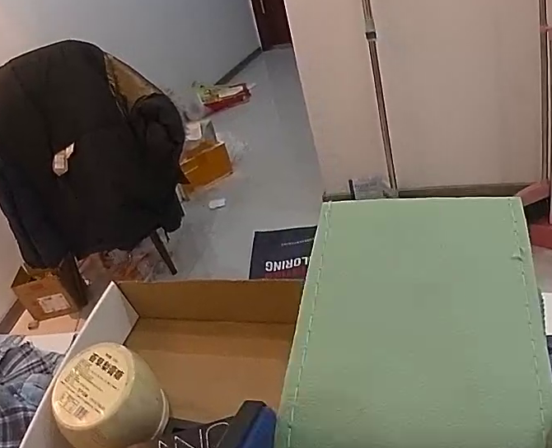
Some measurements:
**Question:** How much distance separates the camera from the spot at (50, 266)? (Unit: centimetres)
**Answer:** 158.2cm.

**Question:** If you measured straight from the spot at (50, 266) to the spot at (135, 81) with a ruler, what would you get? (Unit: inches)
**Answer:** 25.9in.

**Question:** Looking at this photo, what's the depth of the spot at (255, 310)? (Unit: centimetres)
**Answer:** 34.3cm.

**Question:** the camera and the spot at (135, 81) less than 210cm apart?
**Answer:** Yes.

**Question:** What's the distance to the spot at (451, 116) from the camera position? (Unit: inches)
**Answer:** 58.9in.

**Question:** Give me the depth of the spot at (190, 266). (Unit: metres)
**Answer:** 1.831m.

